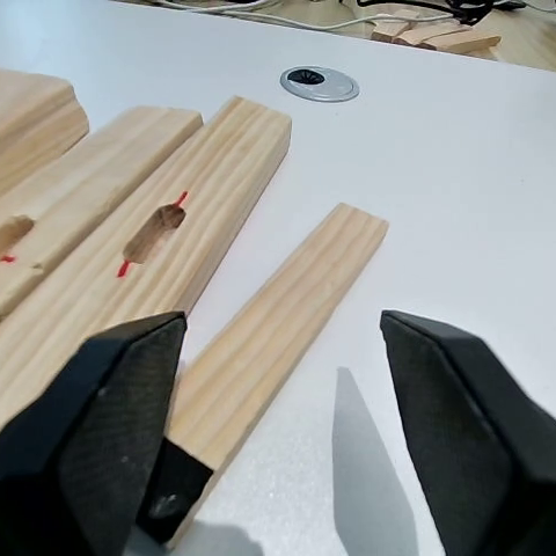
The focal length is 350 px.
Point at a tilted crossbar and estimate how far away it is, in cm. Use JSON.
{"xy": [284, 314], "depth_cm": 12.7}
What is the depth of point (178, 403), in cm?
10.3
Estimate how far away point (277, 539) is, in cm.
8.7
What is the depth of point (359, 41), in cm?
32.6
